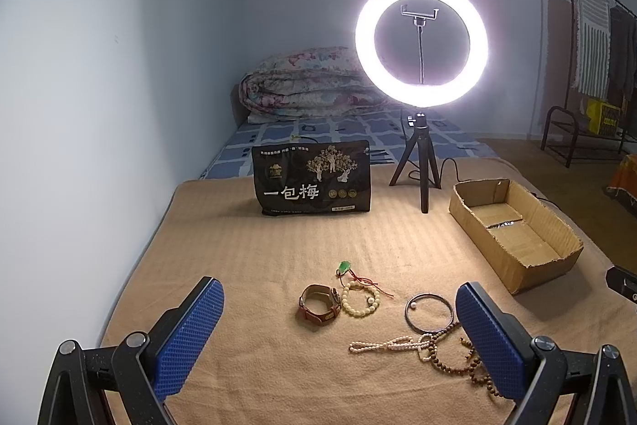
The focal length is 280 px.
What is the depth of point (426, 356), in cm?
29.8
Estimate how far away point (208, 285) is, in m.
0.098
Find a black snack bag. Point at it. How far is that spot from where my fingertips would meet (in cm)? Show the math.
Where the fingertips would meet: at (336, 274), depth ≈ 13.1 cm
Black snack bag: at (313, 178), depth ≈ 55.3 cm
Ahead = object depth − fingertip depth = 55.3 − 13.1 = 42.2 cm
Right of the fingertips ≈ -4.6 cm
Down from the fingertips ≈ -8.0 cm
Total distance = √(ahead² + right² + down²) = √(42.2² + (-4.6)² + (-8.0)²) = 43.2 cm
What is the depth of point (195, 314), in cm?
8.5
